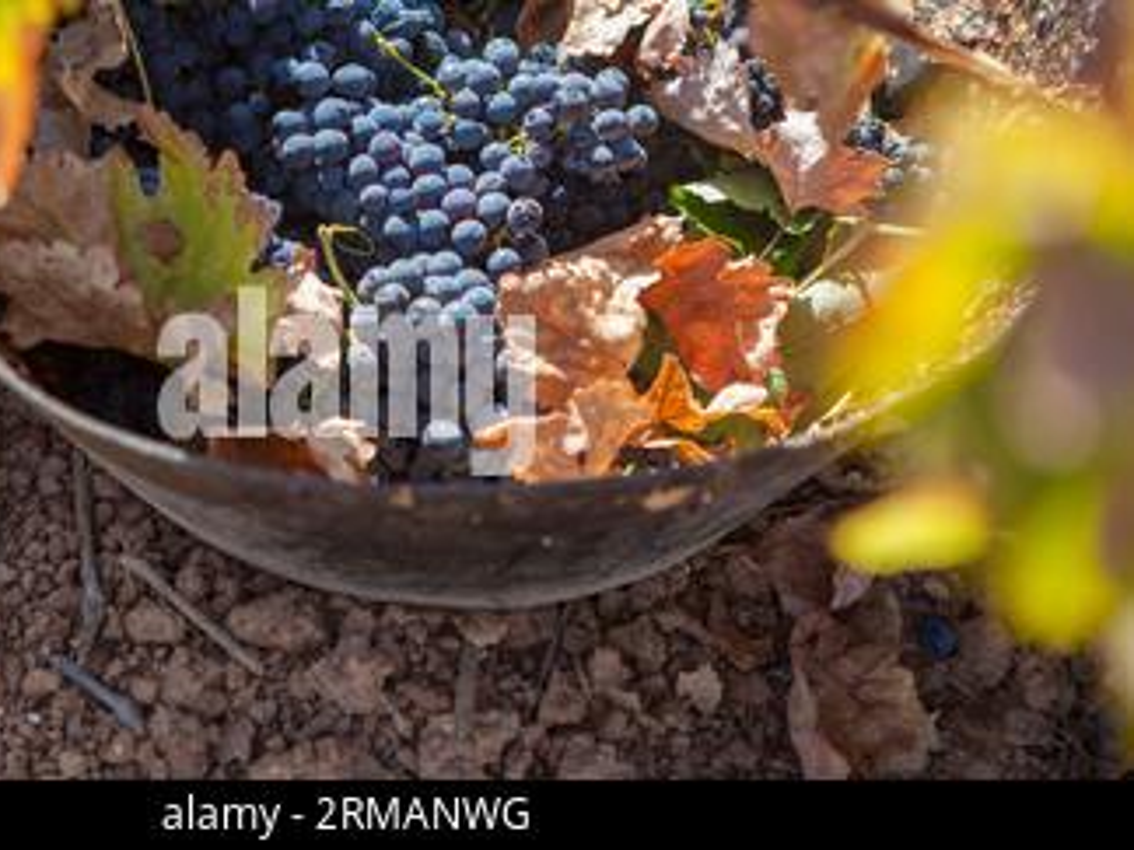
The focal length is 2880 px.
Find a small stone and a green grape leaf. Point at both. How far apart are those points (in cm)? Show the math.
Small stone: pixel (278, 624), depth ≈ 113.9 cm
Green grape leaf: pixel (194, 229), depth ≈ 104.0 cm
Difference in the image plane ≈ 15.2 cm
Depth difference = 113.9 - 104.0 = 9.9 cm
Total distance = √(difference in the image plane² + depth difference²) = √(15.2² + 9.9²) = 18.1 cm
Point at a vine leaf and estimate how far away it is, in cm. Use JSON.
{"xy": [579, 355], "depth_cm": 105.9}
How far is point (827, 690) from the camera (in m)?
1.126
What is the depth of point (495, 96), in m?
1.105
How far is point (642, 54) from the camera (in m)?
1.126
